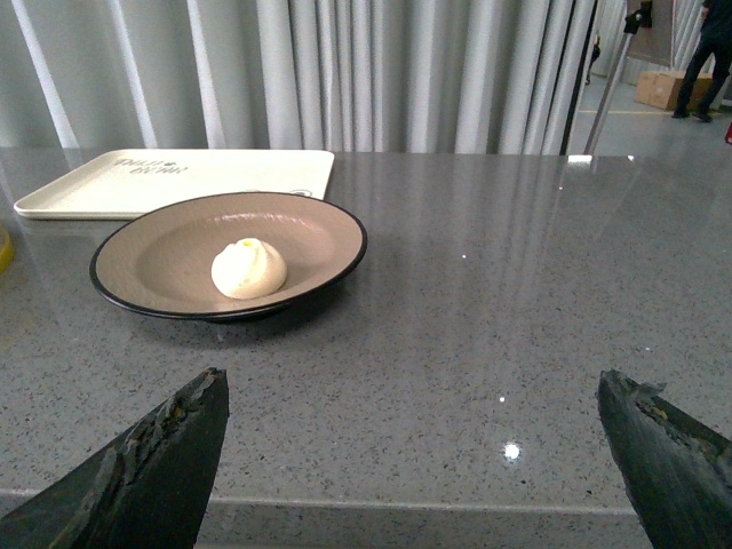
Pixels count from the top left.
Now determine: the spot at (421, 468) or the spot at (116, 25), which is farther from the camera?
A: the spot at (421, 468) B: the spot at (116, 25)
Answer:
B
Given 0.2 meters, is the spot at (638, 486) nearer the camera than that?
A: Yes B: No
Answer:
A
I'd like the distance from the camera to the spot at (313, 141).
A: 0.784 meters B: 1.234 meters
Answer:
A
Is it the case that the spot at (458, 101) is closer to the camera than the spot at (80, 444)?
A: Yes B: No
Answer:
B
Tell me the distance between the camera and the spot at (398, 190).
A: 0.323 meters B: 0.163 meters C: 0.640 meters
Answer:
C
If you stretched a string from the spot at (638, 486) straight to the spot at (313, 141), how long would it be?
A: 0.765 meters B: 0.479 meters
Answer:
A
